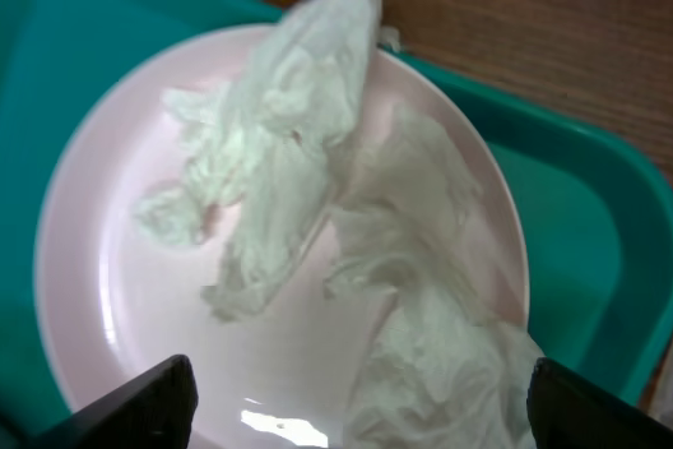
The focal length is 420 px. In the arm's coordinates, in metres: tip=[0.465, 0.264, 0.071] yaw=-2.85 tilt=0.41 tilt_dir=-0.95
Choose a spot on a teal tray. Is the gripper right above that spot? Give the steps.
Teal tray: pixel (47, 51)
Spot straight below the gripper: (383, 313)
Gap right in the picture: about -0.158 m
Gap up in the picture: about 0.113 m
Picture right, in the arm's axes = (cos(yaw), sin(yaw)) = (cos(-2.85), sin(-2.85)) = (-0.958, -0.287)
Picture up, in the arm's axes = (-sin(yaw), cos(yaw)) = (0.287, -0.958)
Move = gap right * picture right + gap up * picture up = -0.158 * (-0.958, -0.287) + 0.113 * (0.287, -0.958) = (0.184, -0.063) m
New position = tip + move = (0.465, 0.264) + (0.184, -0.063) = (0.649, 0.201) m
Distance to move = sqrt(0.184^2 + (-0.063)^2) = 0.194 m
Lined up (within 0.02 m)? 0.194 >= 0.02, so no
